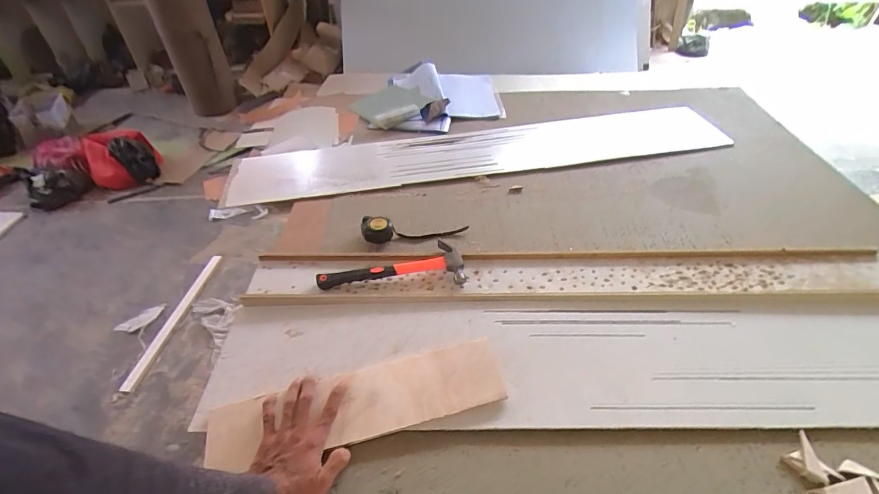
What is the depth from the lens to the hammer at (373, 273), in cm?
79.8
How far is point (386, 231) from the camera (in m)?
0.86
